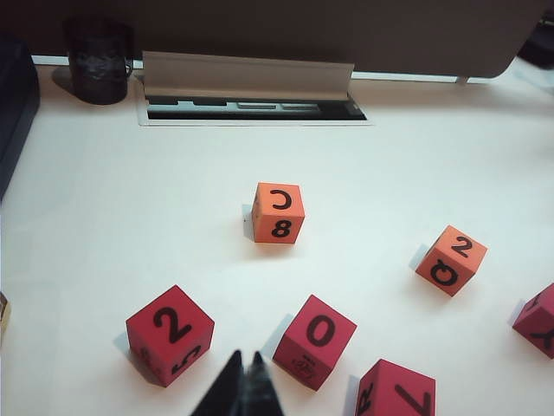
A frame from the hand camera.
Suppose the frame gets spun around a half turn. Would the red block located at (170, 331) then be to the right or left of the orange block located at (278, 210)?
Right
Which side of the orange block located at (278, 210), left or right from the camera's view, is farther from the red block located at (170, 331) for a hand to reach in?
Right
